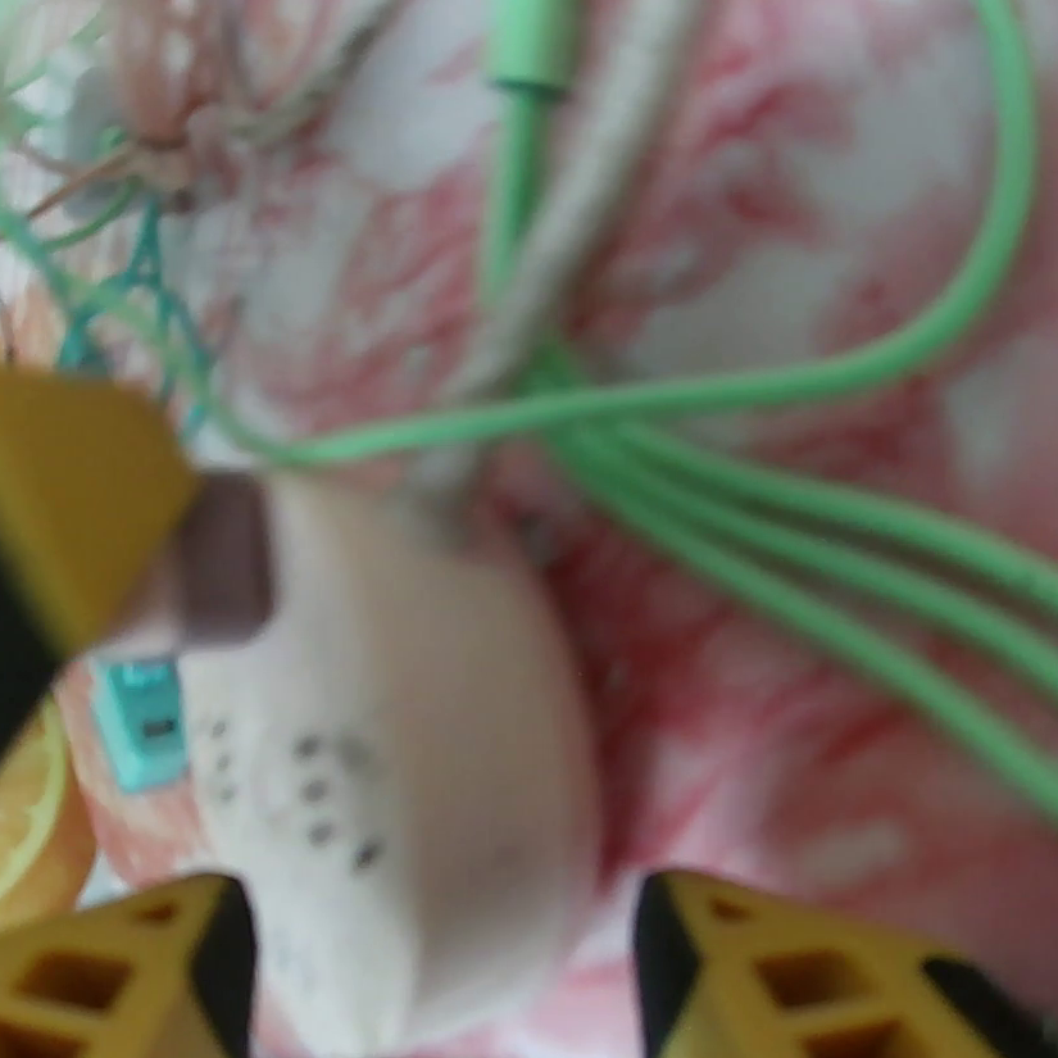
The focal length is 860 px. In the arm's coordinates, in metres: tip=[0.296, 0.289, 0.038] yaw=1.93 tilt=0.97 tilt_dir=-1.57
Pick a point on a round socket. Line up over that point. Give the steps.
Round socket: pixel (419, 781)
Going straight down, the gripper lands at: (477, 925)
Error right in the image ≈ -0.007 m
Error up in the image ≈ 0.019 m
Image right, in the arm's axes = (cos(yaw), sin(yaw)) = (cos(1.93), sin(1.93)) = (-0.352, 0.936)
Image up, in the arm's axes = (-sin(yaw), cos(yaw)) = (-0.936, -0.352)
Move = error right * image right + error up * image up = -0.007 * (-0.352, 0.936) + 0.019 * (-0.936, -0.352) = (-0.015, -0.013) m
Target = tip + move = (0.296, 0.289) + (-0.015, -0.013) = (0.281, 0.276) m
Distance to move = sqrt((-0.015)^2 + (-0.013)^2) = 0.01985 m
Lined up already (within 0.02 m)? 0.01985 < 0.02, so yes
